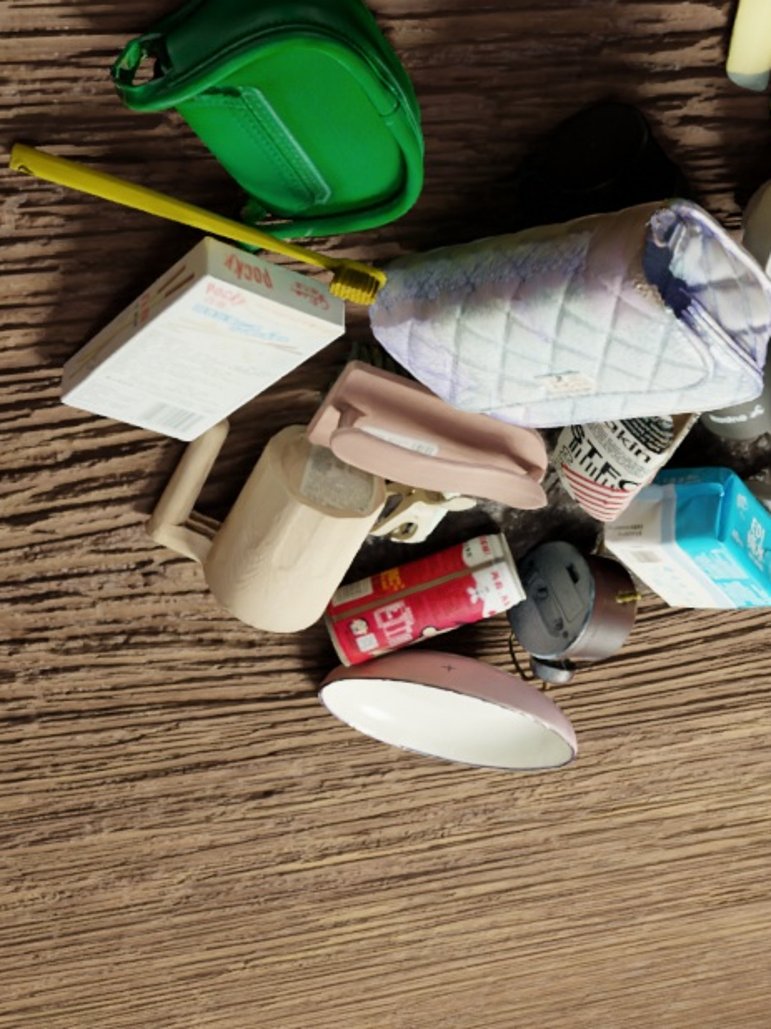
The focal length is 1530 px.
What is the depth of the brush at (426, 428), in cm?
90.4
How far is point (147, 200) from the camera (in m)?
0.730
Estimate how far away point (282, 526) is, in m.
0.894
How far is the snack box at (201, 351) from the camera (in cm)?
81.8
